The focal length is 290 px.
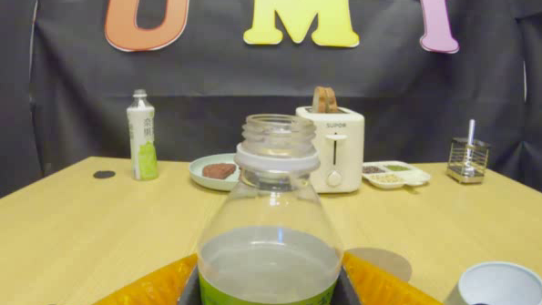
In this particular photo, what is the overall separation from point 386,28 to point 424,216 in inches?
25.81

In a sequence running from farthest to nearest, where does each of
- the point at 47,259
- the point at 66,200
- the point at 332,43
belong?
the point at 332,43 → the point at 66,200 → the point at 47,259

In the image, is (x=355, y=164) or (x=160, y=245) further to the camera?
(x=355, y=164)

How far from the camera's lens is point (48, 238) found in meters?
0.289

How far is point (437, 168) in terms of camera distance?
681mm

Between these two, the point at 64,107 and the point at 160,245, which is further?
the point at 64,107

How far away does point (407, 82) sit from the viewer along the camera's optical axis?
79.5cm

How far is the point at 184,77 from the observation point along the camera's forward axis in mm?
757

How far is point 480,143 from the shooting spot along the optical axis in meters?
0.564

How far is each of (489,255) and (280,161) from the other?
13.70 inches

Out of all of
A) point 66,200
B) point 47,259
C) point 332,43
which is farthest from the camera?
point 332,43

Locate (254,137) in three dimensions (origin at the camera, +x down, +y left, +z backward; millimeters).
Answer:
(-6, 6, -115)

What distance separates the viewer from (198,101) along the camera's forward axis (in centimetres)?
77.1

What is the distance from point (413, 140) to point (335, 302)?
83.1 cm

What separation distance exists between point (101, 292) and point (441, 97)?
98.7cm

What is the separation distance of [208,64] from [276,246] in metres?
0.745

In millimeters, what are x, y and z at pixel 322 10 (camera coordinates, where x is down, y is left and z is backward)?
(-472, -149, -753)

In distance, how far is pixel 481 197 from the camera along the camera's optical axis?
0.468m

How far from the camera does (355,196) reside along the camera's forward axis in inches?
20.29

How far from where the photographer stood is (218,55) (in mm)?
757

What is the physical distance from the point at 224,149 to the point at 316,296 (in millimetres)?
715

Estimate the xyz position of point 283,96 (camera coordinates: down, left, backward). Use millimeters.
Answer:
(-173, -35, -786)

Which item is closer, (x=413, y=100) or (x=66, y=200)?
(x=66, y=200)
